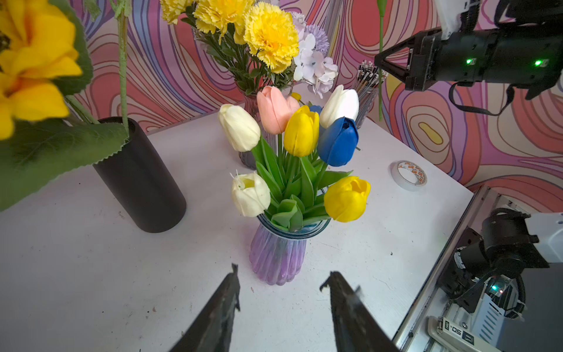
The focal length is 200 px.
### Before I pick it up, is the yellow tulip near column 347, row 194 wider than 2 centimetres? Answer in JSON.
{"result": true}

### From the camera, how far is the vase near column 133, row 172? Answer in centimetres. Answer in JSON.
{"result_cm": 29.0}

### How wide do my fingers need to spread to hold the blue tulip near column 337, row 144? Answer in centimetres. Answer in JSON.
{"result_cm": 3.1}

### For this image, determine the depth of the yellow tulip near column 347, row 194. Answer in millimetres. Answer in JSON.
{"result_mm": 155}

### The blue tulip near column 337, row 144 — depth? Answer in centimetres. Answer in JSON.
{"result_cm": 16.5}

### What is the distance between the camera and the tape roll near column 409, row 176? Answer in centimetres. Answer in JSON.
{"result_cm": 57.7}

